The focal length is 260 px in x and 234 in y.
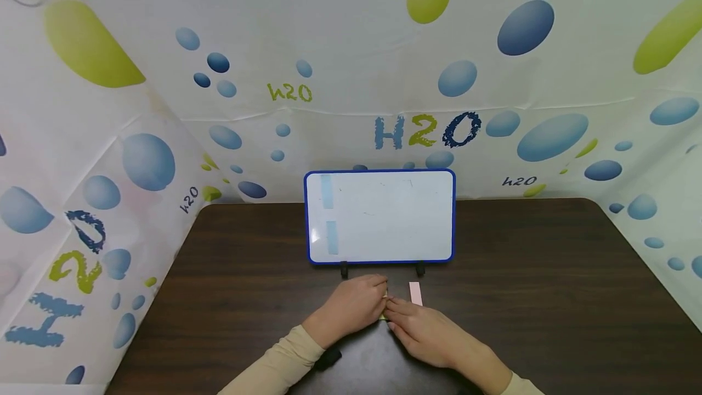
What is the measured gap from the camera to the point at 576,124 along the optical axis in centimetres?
48.9

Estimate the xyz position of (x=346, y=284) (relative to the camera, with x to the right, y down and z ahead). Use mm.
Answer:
(-21, 165, 443)

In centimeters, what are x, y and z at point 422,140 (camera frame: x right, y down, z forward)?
(12.5, -12.2, 51.7)

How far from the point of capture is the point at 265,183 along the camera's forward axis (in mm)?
608

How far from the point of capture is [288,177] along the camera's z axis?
59.4 cm

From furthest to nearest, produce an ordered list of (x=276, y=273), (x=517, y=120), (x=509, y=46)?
1. (x=276, y=273)
2. (x=517, y=120)
3. (x=509, y=46)

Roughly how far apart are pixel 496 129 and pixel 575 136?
0.159m

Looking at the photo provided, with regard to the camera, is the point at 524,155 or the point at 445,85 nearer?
the point at 445,85

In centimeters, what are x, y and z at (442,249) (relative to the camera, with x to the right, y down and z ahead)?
(17.0, 11.8, 53.1)

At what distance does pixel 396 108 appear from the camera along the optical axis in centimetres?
45.4

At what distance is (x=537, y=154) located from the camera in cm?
54.7

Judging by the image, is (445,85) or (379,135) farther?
(379,135)

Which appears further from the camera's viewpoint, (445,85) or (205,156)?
(205,156)

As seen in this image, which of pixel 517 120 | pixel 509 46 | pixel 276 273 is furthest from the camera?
pixel 276 273

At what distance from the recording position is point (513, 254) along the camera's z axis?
562mm

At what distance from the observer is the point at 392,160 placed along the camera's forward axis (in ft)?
1.853

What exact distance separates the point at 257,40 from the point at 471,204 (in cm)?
57.2

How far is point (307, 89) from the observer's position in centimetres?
43.8

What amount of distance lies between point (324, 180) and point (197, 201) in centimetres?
36.6

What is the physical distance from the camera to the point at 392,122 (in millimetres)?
473

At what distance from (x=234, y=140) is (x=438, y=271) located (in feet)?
1.633

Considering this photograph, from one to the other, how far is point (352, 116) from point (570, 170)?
1.842 feet

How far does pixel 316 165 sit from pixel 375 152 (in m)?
0.131
